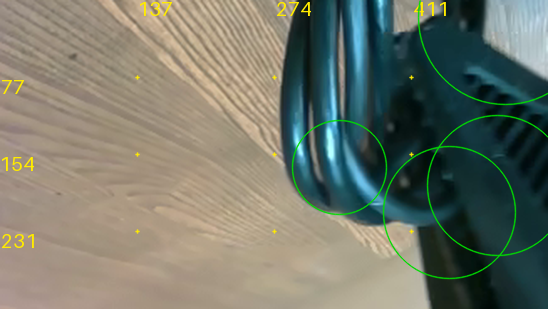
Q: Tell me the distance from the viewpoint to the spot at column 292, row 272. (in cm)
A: 80.8
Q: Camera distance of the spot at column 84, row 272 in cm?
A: 60.8
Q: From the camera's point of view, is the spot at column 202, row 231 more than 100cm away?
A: no
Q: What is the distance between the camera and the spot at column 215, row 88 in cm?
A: 40.9
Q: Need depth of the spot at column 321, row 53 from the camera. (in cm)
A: 9.3
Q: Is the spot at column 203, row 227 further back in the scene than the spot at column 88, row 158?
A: yes
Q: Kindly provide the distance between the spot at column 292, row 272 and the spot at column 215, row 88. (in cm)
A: 46.1
